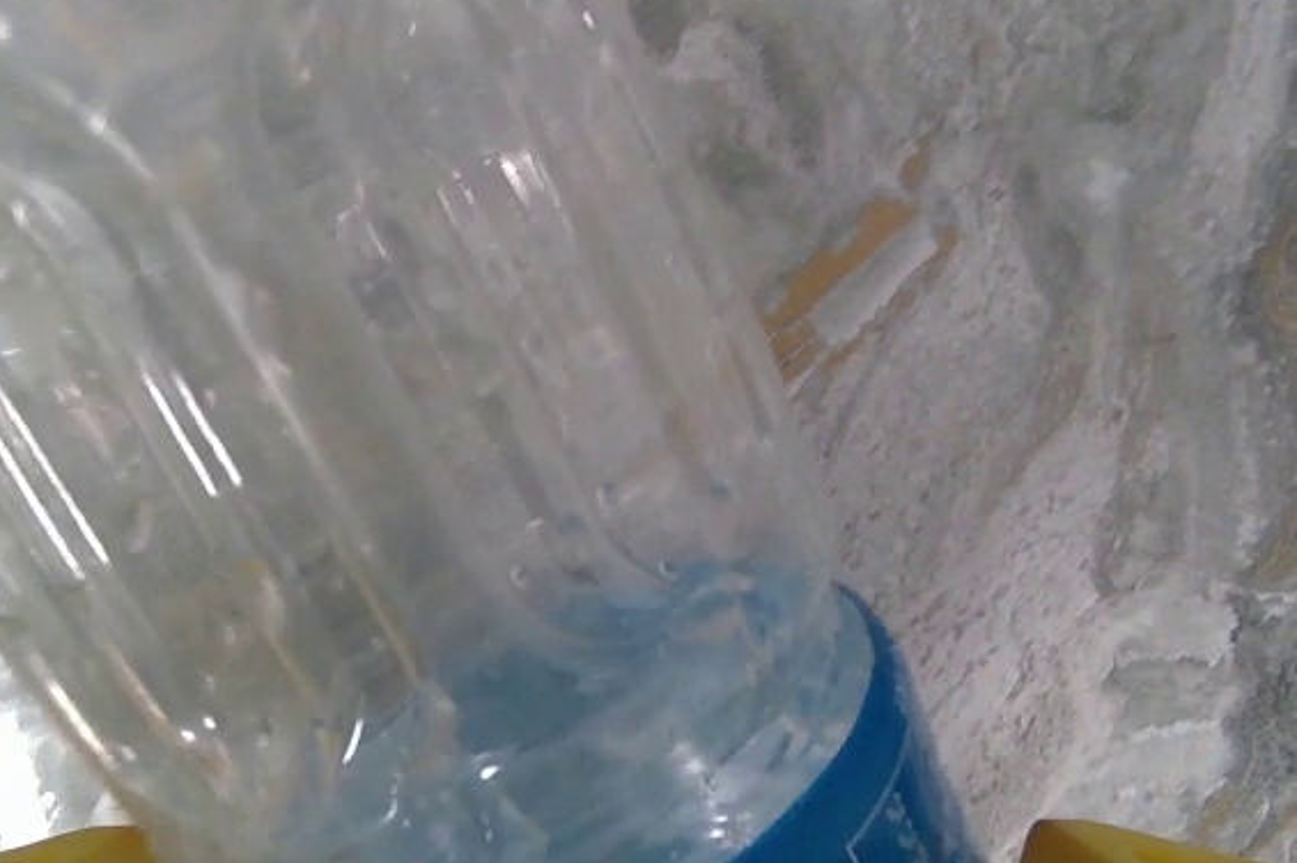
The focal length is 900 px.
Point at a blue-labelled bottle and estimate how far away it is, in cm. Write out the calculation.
Location: (304, 363)
Endpoints: (46, 700), (781, 393)
Size in the image = √((781 − 46)² + (700 − 393)²) = 797 px
True size ≈ 9.9 cm
Distance from the camera = focal length × true size ÷ size in the image = 900 × 9.9 ÷ 797 = 11.2 cm
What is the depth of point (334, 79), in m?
0.099
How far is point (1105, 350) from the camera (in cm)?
12.3
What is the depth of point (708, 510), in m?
0.116
